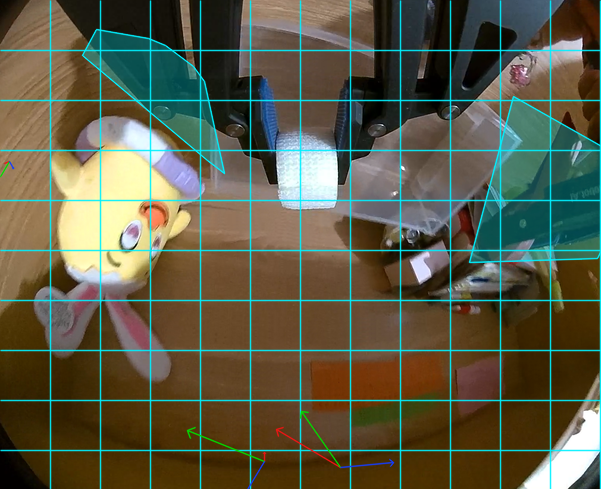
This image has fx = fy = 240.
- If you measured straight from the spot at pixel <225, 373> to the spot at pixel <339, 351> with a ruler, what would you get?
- 14.4 centimeters
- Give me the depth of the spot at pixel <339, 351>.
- 28.6 centimeters
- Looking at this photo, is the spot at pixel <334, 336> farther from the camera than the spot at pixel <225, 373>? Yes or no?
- yes
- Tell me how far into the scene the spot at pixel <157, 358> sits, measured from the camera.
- 21.6 centimeters
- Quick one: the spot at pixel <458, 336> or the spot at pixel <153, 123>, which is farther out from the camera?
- the spot at pixel <458, 336>
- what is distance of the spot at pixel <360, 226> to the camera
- 38.9 centimeters
